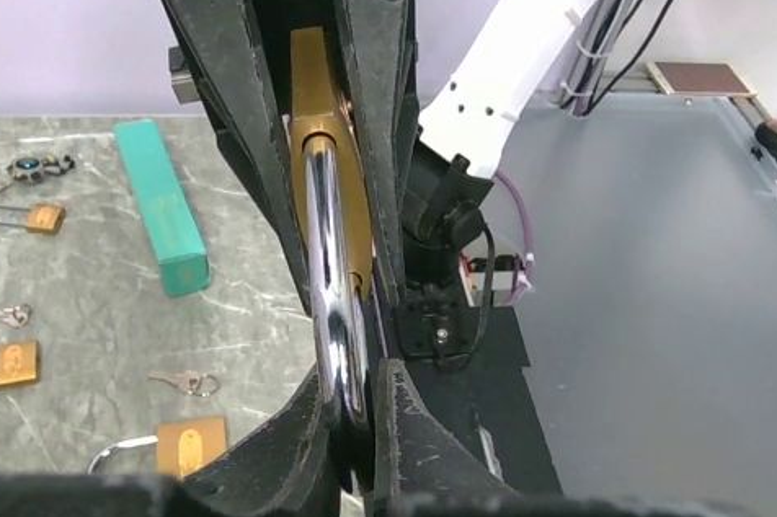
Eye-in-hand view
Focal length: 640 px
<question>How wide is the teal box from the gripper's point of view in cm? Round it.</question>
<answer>Best guess: 4cm.</answer>
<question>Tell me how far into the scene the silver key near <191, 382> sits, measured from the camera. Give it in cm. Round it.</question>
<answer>Close to 52cm.</answer>
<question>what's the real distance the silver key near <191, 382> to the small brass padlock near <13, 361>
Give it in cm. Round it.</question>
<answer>Best guess: 14cm.</answer>
